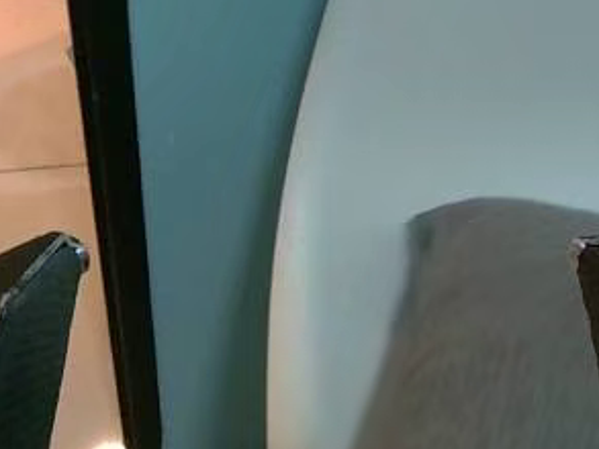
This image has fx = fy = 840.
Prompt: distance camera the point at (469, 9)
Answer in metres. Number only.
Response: 0.368

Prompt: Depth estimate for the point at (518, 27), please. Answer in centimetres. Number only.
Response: 37.1

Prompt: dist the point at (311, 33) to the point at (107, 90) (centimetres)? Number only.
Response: 12.4

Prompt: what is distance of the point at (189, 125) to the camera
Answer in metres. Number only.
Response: 0.500

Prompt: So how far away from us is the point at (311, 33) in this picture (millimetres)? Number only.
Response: 466

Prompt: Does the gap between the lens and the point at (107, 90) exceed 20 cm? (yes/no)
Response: Yes.

